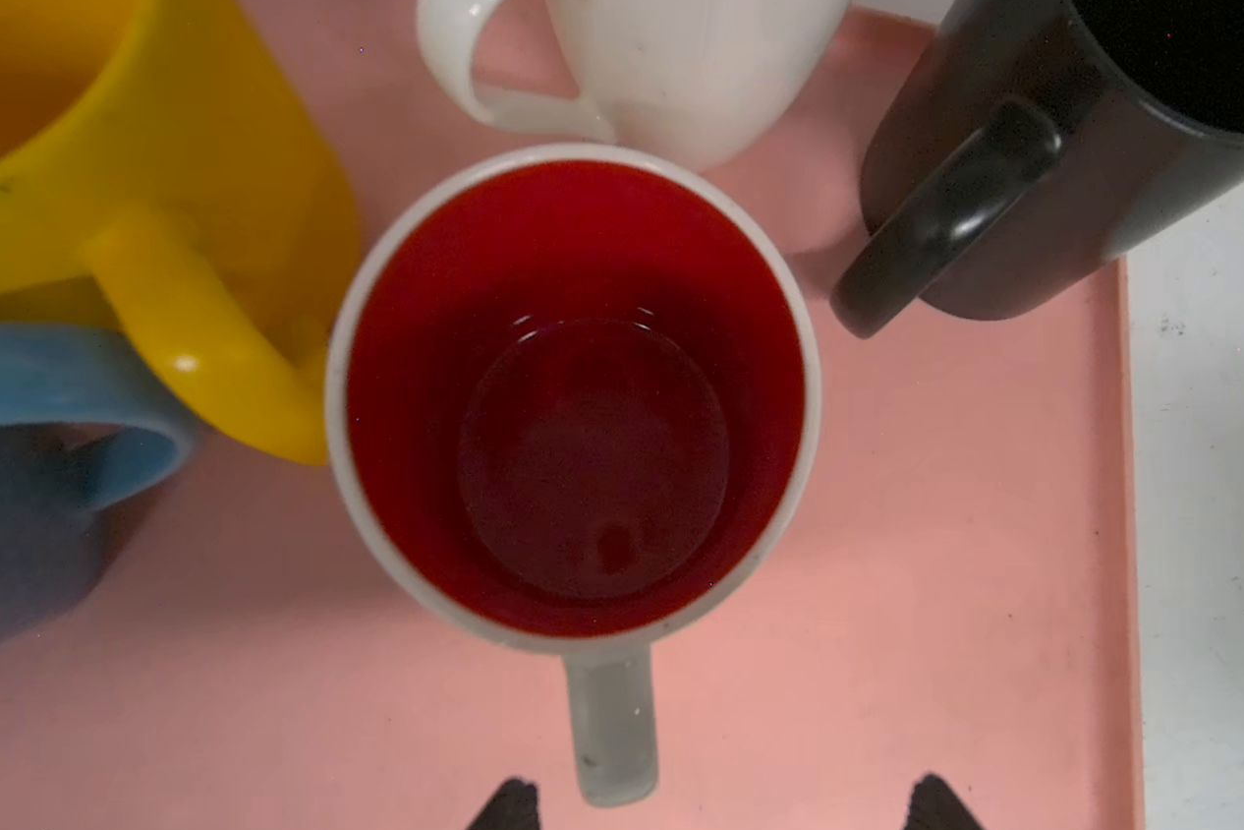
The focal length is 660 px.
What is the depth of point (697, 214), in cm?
13.3
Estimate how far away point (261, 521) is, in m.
0.18
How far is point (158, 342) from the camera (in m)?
0.10
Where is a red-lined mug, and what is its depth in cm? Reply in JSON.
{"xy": [575, 358], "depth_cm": 19.6}
